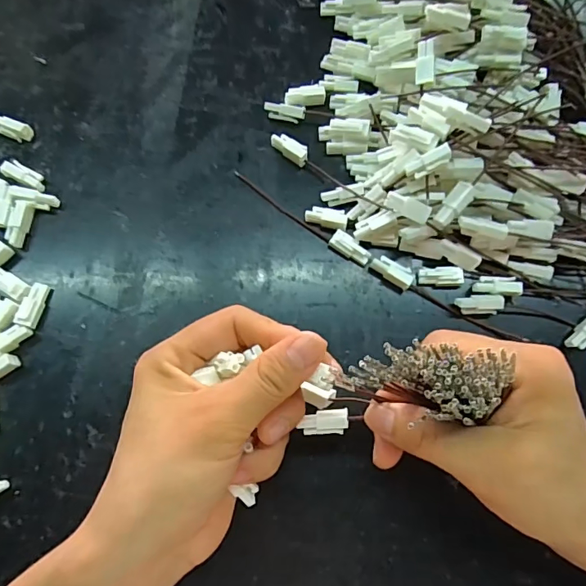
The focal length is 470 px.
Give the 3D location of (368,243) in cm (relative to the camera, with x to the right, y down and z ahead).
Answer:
(4.5, -2.9, 27.9)

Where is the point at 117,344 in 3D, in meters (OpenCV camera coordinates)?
(-0.098, 0.029, 0.264)

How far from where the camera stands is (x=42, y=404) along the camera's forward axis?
252mm

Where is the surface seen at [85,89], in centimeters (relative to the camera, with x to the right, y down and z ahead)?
(-13.4, -13.1, 30.4)

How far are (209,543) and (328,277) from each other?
0.148 m

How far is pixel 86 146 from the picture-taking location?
293mm

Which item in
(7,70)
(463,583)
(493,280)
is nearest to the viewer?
(463,583)

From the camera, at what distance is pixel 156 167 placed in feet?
0.953

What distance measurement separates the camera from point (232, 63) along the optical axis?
0.313 m

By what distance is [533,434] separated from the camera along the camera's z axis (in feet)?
0.607

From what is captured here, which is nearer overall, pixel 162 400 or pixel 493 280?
pixel 162 400

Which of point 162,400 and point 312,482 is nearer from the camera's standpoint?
point 162,400

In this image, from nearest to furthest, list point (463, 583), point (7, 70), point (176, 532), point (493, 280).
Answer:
point (176, 532)
point (463, 583)
point (493, 280)
point (7, 70)

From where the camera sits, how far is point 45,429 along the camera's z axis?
25.1cm

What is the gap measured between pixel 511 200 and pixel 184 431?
207mm

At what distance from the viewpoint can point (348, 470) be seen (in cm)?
24.8

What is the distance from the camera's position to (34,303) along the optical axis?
0.261 m

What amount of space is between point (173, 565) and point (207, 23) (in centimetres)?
32.2

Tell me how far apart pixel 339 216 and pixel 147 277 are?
117mm

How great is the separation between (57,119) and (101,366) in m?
0.161

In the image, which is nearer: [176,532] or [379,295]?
[176,532]

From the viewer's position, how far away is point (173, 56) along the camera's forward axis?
0.314 meters

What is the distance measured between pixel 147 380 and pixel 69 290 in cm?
10.3
